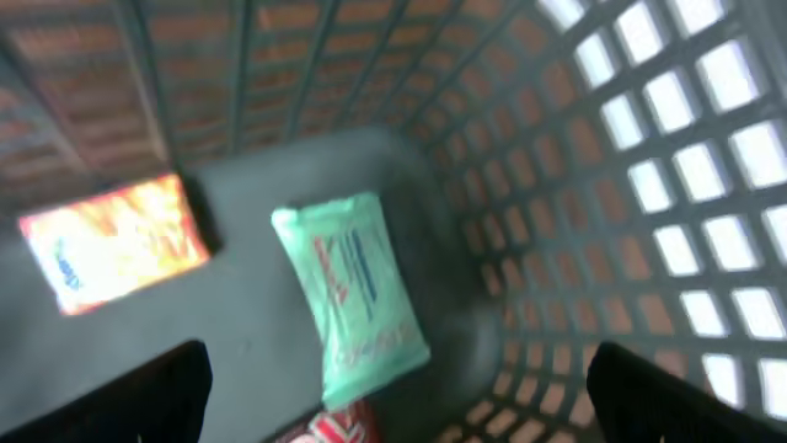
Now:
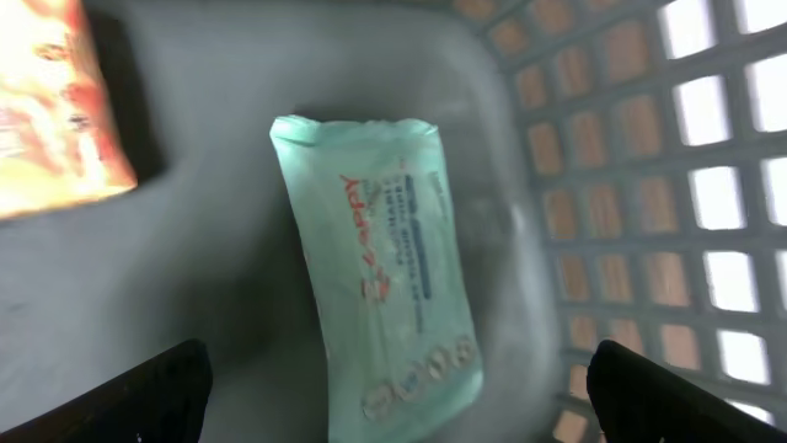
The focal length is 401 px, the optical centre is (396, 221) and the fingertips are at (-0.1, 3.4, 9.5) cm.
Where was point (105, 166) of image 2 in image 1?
[196, 251]
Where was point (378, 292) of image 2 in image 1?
[338, 299]
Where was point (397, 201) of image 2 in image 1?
[347, 244]
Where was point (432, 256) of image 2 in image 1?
[374, 274]
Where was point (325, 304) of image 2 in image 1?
[313, 309]
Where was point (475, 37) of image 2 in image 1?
[398, 134]
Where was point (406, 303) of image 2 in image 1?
[358, 304]
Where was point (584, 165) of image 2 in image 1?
[478, 203]
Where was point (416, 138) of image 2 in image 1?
[360, 204]
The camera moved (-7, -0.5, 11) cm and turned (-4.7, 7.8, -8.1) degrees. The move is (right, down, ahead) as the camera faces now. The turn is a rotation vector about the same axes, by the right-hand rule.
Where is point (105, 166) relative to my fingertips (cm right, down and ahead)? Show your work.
In image 1: (196, 251)
Lens distortion: small, but the parallax is too slight for a reliable depth
Estimated depth ≈ 10.5 cm
Right of the camera = (x - centre x) * depth / focal length = (105 - 396) * 10.5 / 401 = -7.6 cm
Down from the camera = (y - centre y) * depth / focal length = (166 - 221) * 10.5 / 401 = -1.4 cm
From the fingertips = (right, down, depth) - fingertips = (-7.6, -1.4, 10.5) - (-0.1, 3.4, 9.5) = (-7.5, -4.8, 1.0) cm
Between the fingers? no
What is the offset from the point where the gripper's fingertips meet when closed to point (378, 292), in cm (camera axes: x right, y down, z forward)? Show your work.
In image 1: (338, 299)
Lens distortion: small
With the camera's turn undone = (338, 299) rotated by (4.7, -7.8, 8.1) degrees = (274, 254)
Parallax in x = 274 - 378 = -104 px
Pixels from centre = 274 - 396 = -122 px
Depth = (focal length * move right - pixels from centre * move ahead) / parallax = (401 * (-7) - (-122) * 11) / (-104) = (-2807 - (-1342)) / (-104) = -1465 / (-104) = 14.1 cm
Right of the camera = (x - centre x) * depth / focal length = (378 - 396) * 14.1 / 401 = -0.6 cm
Down from the camera = (y - centre y) * depth / focal length = (292 - 221) * 14.1 / 401 = 2.5 cm
From the fingertips = (right, down, depth) - fingertips = (-0.6, 2.5, 14.1) - (-0.1, 3.4, 9.5) = (-0.5, -0.9, 4.6) cm
Between the fingers? no
